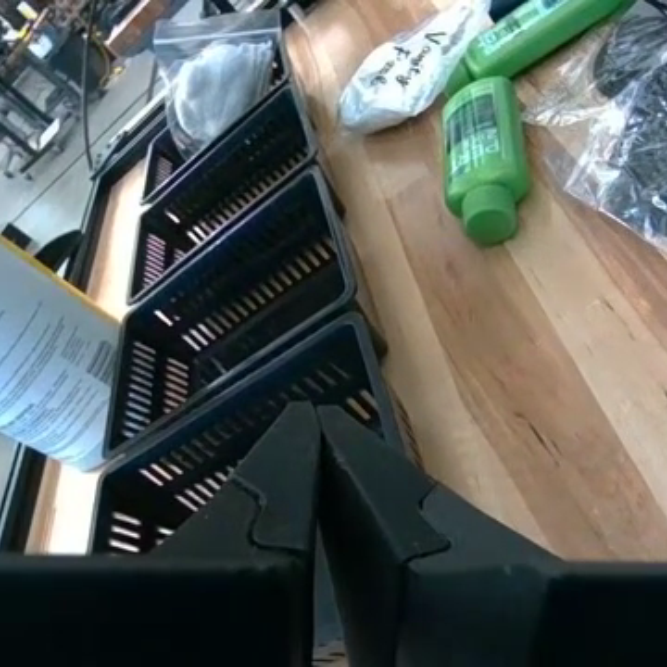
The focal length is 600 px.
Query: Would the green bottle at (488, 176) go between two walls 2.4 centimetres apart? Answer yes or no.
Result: no
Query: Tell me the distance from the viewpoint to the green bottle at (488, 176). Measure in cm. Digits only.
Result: 26.9
